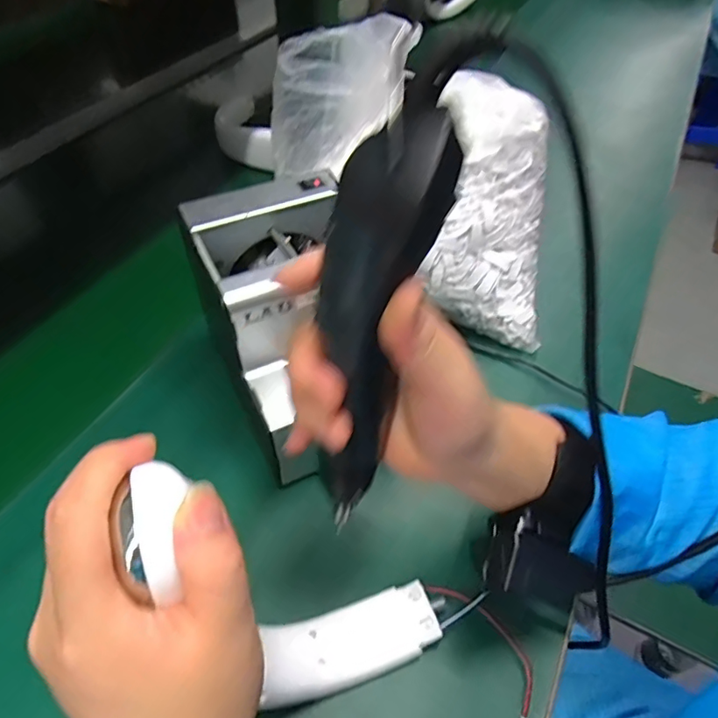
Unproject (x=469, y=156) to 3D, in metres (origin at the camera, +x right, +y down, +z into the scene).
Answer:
(0.100, -0.184, 0.474)

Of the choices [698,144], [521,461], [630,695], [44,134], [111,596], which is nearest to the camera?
[111,596]

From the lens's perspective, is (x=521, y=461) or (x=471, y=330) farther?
(x=471, y=330)

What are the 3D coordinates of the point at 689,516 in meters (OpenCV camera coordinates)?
(0.184, 0.088, 0.292)

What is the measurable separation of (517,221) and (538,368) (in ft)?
0.453

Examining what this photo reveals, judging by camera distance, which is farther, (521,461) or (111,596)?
(521,461)

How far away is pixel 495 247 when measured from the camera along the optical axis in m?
0.488

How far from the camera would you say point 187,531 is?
0.176m

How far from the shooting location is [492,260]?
1.581 ft

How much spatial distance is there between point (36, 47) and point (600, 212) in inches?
50.30

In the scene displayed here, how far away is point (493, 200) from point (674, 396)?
0.545 metres

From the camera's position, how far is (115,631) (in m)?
0.165

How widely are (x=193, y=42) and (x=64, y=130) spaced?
404 millimetres

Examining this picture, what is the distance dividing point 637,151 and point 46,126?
1326mm

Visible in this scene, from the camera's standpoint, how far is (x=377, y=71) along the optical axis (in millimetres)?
479

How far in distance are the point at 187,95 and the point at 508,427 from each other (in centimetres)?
254.9

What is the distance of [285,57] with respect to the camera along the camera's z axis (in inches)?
17.39

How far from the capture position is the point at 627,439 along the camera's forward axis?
0.956 feet

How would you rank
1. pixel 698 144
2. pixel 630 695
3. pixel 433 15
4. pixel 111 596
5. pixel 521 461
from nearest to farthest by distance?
pixel 111 596, pixel 521 461, pixel 630 695, pixel 433 15, pixel 698 144

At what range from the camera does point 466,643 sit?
0.330 meters

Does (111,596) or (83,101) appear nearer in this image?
(111,596)

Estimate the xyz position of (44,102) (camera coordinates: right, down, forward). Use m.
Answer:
(-0.762, -0.620, 1.266)

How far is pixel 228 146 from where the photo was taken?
729 millimetres
